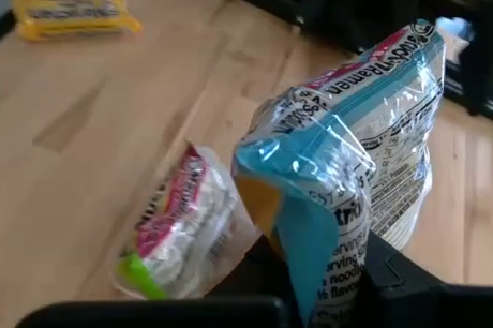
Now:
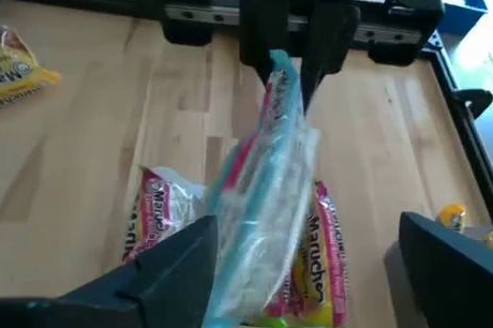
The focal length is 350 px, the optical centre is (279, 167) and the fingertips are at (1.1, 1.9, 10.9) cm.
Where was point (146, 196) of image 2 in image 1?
[181, 172]
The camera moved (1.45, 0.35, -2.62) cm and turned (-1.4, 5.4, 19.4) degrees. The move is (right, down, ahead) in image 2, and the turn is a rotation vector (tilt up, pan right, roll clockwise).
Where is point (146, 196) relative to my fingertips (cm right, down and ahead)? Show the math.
In image 1: (181, 172)
Lens distortion: small
With the camera's turn undone = (181, 172) rotated by (1.4, -5.4, -19.4) degrees = (151, 203)
Disparity in y = 203 - 196 = 7 px, too small to triangulate
Estimated depth ≈ 30.7 cm
Right of the camera = (x - centre x) · depth / focal length = (146 - 279) · 30.7 / 350 = -11.7 cm
Down from the camera = (y - centre y) · depth / focal length = (196 - 167) · 30.7 / 350 = 2.5 cm
From the fingertips = (right, down, depth) - fingertips = (-11.7, 2.5, 30.7) - (1.1, 1.9, 10.9) = (-12.8, 0.6, 19.8) cm
If I closed now, would that point be between the fingertips? no
